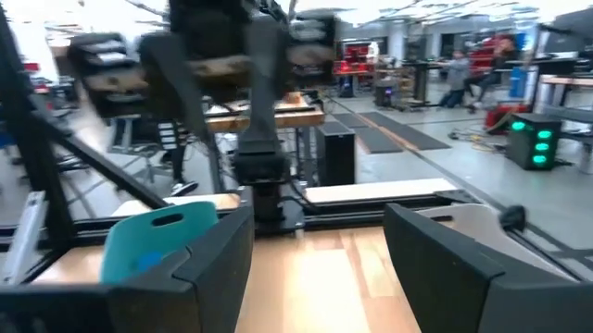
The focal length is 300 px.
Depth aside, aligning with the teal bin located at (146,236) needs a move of 23.3 cm to the left and 20.2 cm down.
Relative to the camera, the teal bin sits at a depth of 44.6 cm.
